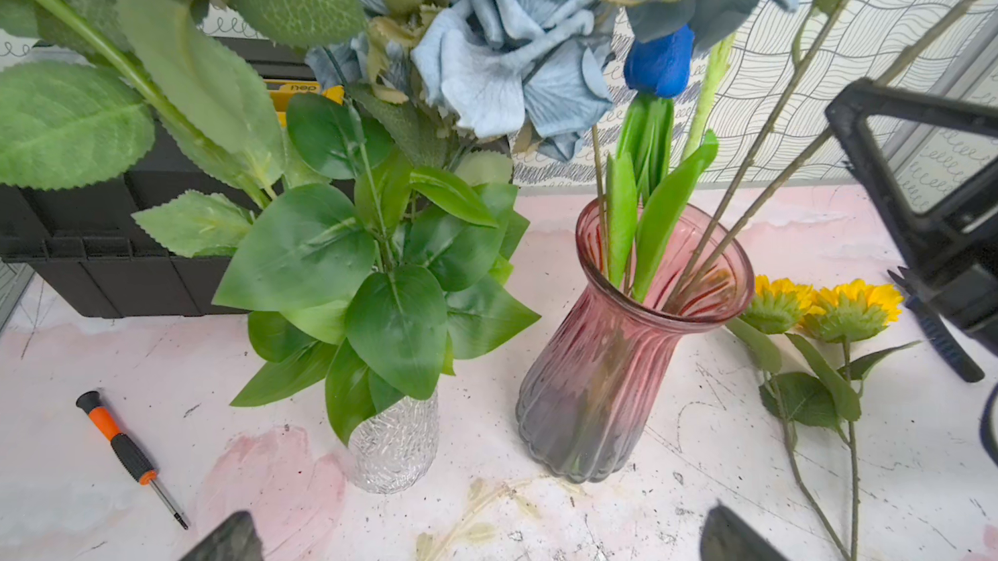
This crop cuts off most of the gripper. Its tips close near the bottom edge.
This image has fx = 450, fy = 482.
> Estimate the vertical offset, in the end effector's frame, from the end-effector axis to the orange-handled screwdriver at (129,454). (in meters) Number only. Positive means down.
0.182
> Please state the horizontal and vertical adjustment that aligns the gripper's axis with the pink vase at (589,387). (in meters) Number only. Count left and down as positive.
[-0.072, 0.106]
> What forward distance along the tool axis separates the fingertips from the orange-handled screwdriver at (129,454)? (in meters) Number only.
0.192
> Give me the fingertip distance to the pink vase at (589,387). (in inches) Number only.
8.5
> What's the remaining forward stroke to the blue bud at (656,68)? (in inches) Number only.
7.2
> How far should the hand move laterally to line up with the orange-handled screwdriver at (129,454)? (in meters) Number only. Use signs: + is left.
0.271
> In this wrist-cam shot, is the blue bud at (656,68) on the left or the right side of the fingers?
right
